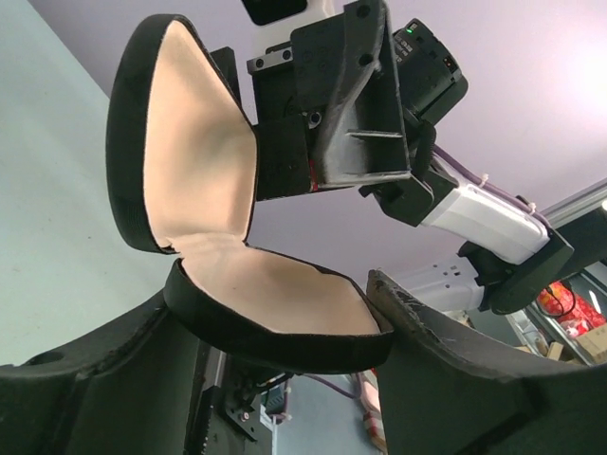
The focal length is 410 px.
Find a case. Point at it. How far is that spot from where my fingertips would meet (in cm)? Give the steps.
Where the fingertips would meet: pixel (285, 277), depth: about 14.9 cm
Case: pixel (277, 310), depth: about 8.7 cm
Ahead = object depth - fingertip depth = 8.7 - 14.9 = -6.2 cm
Right of the fingertips: about -0.1 cm
Down from the fingertips: about 0.0 cm
Distance = sqrt(ahead^2 + right^2 + down^2) = sqrt((-6.2)^2 + (-0.1)^2 + 0.0^2) = 6.2 cm
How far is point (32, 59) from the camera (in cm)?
52.0
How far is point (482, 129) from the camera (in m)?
0.756
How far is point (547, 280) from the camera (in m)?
0.483
